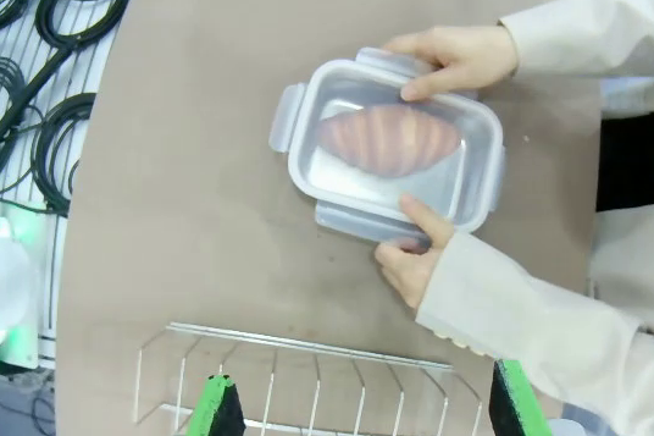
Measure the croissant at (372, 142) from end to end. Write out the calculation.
True size ≈ 13.9 cm
Edges: (322, 146), (459, 136)
Size in pixels = √((459 − 322)² + (146 − 136)²) = 137 px
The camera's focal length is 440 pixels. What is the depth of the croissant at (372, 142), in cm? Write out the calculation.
Distance = focal length × true size ÷ size in pixels = 440 × 13.9 ÷ 137 = 44.6 cm
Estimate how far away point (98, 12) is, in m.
0.485
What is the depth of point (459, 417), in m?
0.479
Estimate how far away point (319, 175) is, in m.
0.448
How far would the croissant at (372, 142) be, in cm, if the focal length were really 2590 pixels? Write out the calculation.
Distance = focal length × true size ÷ size in pixels = 2590 × 13.9 ÷ 137 = 262.8 cm
